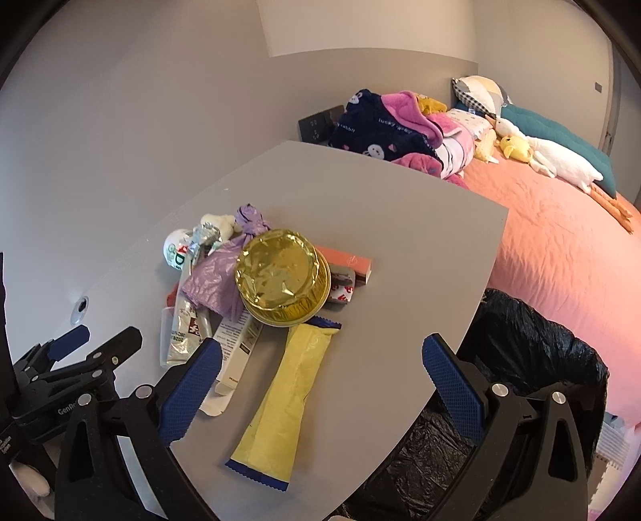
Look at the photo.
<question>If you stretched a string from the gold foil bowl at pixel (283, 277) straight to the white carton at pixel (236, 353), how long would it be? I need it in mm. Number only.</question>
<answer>77</answer>
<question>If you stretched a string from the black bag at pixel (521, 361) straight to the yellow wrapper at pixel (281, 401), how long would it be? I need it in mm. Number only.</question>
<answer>408</answer>
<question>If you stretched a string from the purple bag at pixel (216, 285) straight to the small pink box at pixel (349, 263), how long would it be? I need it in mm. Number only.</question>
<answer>127</answer>
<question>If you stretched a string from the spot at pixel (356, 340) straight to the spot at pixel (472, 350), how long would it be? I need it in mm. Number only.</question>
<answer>321</answer>
